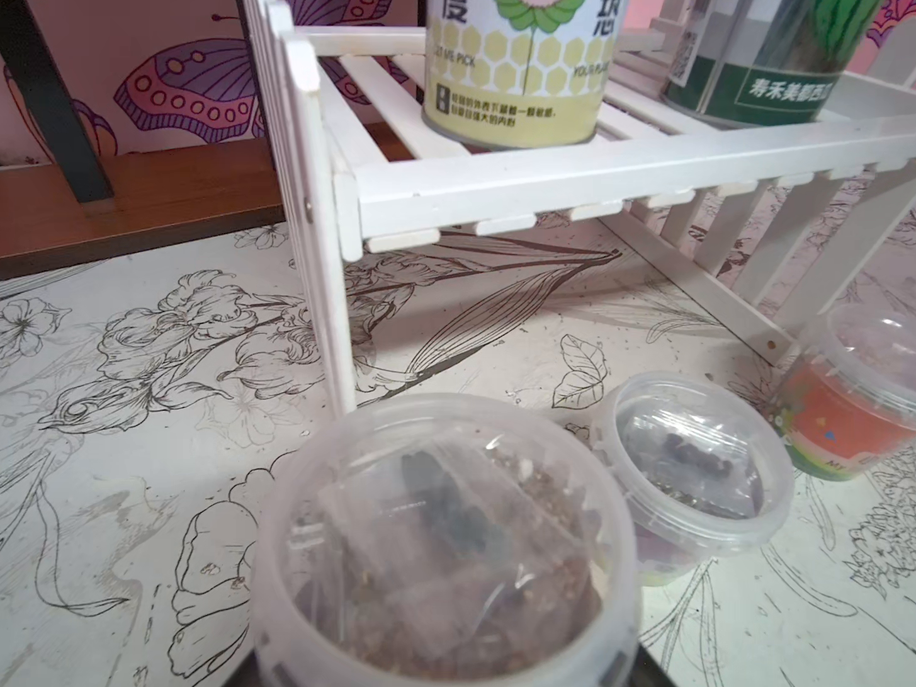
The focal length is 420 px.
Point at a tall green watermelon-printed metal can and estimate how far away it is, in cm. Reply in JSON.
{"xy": [516, 51], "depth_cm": 13.7}
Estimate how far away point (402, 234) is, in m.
0.112
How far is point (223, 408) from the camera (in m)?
0.232
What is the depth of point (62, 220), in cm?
31.7
